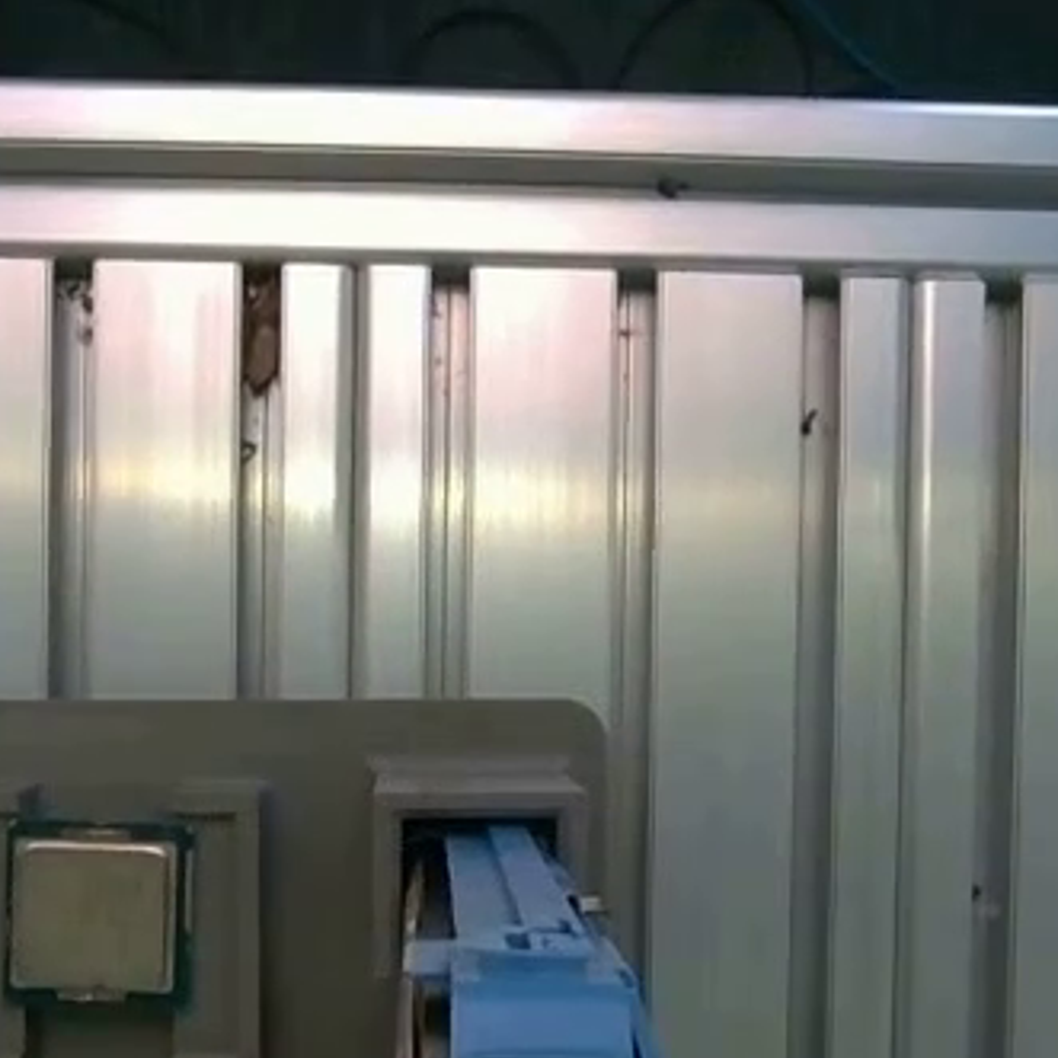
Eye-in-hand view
The real width of the small square chip @ 94,915 is roughly 3cm.
